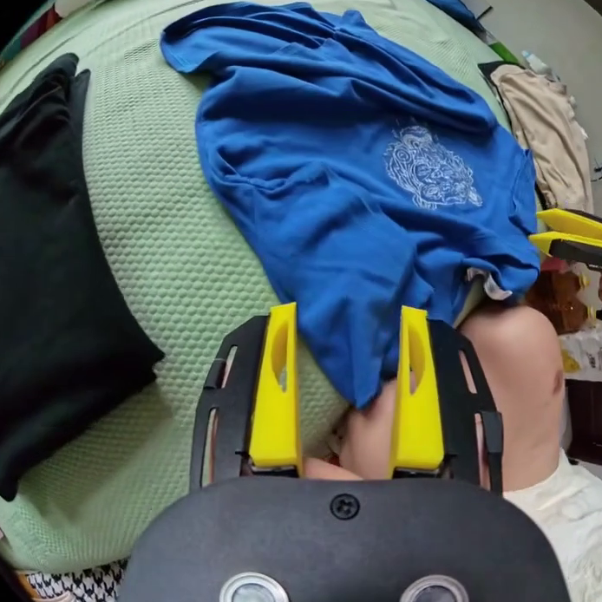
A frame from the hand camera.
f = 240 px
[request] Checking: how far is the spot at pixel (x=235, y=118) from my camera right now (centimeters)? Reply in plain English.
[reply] Close to 17.3 centimeters.
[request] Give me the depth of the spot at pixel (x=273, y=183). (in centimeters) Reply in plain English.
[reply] The camera is 16.9 centimeters from the spot at pixel (x=273, y=183).
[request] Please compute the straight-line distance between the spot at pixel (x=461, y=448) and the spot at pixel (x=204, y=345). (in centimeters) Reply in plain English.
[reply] 16.2 centimeters
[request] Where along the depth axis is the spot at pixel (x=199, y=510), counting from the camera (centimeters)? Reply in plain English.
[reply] I'd estimate 4.4 centimeters.
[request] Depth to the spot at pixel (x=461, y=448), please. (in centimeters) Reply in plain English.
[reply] The camera is 5.4 centimeters from the spot at pixel (x=461, y=448).
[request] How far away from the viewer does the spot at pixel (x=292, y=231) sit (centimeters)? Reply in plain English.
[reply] 16.2 centimeters from the camera.
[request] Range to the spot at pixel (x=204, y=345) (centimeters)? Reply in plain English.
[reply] The camera is 16.6 centimeters from the spot at pixel (x=204, y=345).
